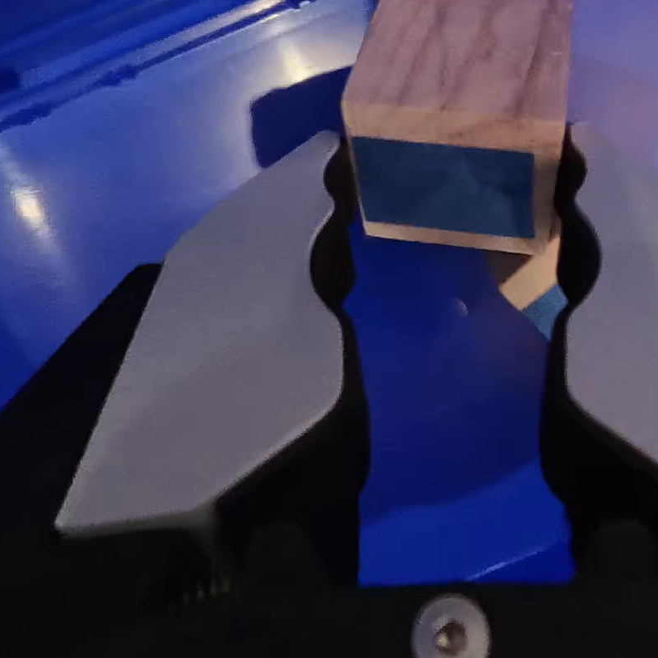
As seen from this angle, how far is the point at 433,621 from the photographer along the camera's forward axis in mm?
58

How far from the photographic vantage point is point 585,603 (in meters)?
0.06

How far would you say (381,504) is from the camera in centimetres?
22.3

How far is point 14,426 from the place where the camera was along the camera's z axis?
83mm

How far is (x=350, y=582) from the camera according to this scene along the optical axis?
0.739 feet

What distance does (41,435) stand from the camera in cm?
8.1
